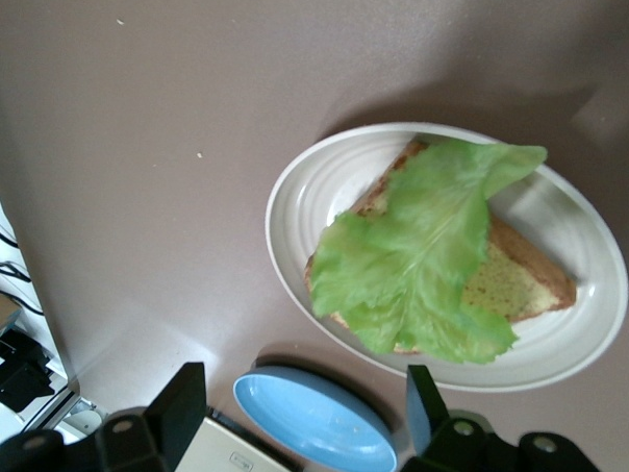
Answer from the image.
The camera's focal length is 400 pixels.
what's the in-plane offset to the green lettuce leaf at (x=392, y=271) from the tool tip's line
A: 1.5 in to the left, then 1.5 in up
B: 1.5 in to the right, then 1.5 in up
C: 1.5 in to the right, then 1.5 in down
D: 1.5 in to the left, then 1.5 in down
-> B
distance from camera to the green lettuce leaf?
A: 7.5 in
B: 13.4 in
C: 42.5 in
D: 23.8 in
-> A
